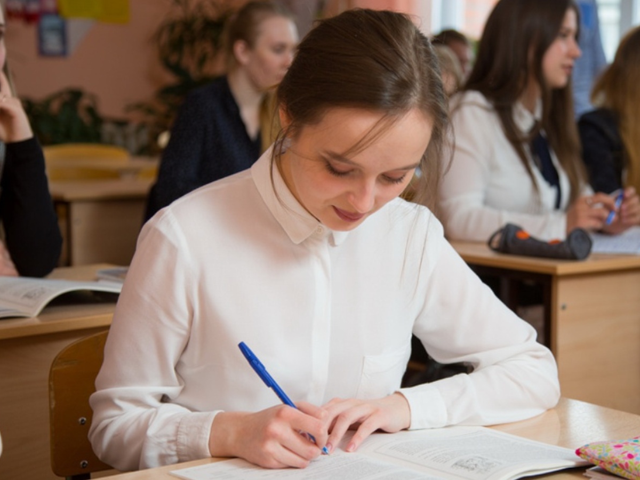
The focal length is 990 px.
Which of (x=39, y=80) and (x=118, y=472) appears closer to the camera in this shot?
(x=118, y=472)

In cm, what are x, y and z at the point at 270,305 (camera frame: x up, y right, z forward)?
(-9, -7, 131)

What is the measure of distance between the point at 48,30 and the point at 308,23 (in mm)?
1641

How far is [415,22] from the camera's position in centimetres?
131

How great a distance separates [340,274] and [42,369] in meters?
0.73

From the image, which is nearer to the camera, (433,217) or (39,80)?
(433,217)

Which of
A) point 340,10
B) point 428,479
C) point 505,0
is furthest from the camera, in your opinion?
point 505,0

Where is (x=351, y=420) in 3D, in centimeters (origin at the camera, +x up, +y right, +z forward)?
(-21, 4, 113)

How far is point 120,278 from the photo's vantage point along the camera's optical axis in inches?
83.1

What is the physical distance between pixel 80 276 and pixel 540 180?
1.42 meters

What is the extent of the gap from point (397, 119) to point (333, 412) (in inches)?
13.7

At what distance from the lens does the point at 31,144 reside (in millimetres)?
2215

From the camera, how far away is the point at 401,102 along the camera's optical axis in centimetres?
117

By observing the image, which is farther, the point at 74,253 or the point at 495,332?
the point at 74,253

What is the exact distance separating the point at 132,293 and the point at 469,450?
462mm

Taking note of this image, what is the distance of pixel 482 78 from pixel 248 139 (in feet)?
2.52

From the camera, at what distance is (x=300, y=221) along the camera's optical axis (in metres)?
1.30

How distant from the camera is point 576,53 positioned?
9.73ft

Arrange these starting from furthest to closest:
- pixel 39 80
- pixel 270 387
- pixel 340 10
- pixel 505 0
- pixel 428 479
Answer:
pixel 39 80, pixel 505 0, pixel 340 10, pixel 270 387, pixel 428 479

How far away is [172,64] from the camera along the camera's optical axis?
21.4ft

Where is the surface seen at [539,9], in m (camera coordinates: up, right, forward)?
(0.69, 0.66, 2.94)

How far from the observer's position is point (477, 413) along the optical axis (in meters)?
1.27

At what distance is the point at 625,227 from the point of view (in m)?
2.73
